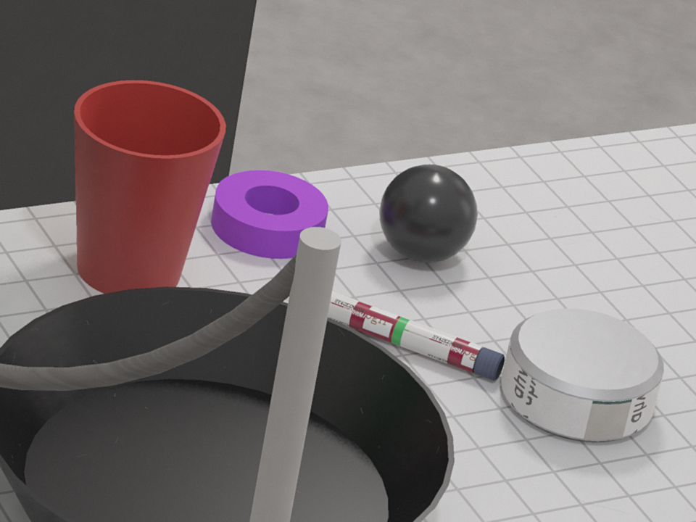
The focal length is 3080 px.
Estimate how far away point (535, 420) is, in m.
1.651
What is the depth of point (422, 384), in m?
1.594
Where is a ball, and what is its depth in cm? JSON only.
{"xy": [428, 213], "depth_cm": 174.4}
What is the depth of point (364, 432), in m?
1.610
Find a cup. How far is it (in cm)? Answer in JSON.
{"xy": [138, 190], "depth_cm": 165.1}
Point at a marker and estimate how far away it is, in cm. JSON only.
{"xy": [416, 336], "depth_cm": 169.1}
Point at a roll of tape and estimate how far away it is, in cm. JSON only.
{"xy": [261, 198], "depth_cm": 179.3}
